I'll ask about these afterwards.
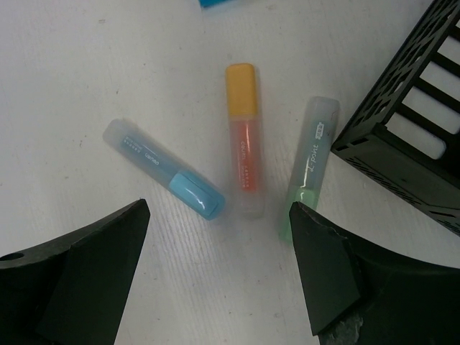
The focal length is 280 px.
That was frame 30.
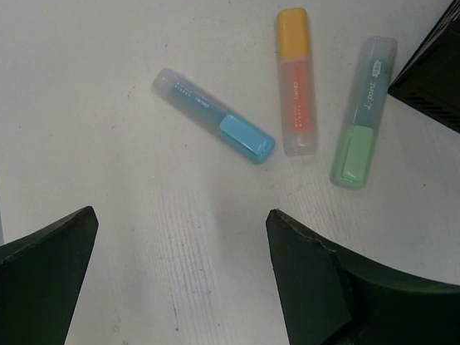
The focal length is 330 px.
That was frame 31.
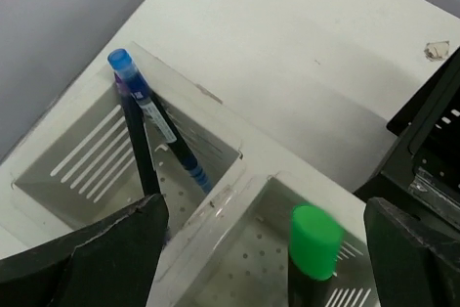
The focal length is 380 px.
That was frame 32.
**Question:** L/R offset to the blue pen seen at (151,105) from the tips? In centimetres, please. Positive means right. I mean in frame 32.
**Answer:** -5.9

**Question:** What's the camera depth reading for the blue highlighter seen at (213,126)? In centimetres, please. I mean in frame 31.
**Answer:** 27.0

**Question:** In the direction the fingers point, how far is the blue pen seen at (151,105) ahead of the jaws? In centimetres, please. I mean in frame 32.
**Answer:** 6.2

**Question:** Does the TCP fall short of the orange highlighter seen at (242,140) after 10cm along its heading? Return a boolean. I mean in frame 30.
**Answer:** false

